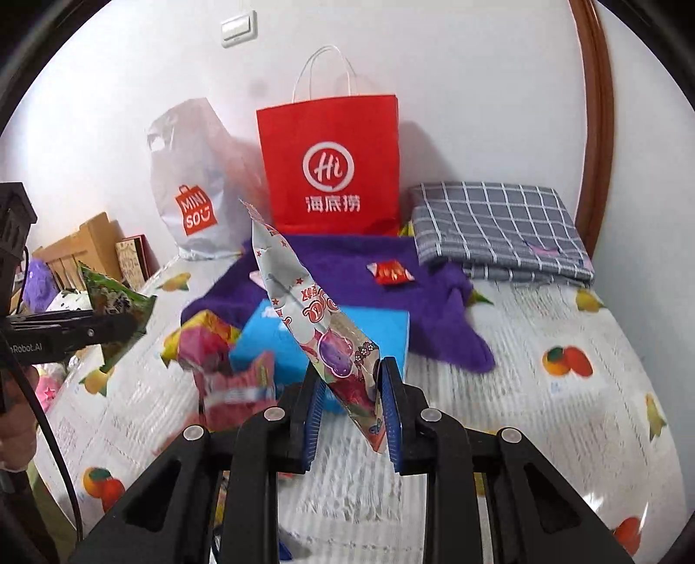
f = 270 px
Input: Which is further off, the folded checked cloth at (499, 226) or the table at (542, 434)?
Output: the folded checked cloth
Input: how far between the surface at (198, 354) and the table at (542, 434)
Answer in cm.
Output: 32.9 centimetres
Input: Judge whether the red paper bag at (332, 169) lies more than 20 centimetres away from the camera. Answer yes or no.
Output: yes
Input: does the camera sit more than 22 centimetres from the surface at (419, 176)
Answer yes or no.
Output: yes
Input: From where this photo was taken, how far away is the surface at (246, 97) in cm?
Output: 42.9 centimetres
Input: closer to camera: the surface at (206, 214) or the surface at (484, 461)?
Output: the surface at (484, 461)
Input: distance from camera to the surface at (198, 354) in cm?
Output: 21.1 centimetres
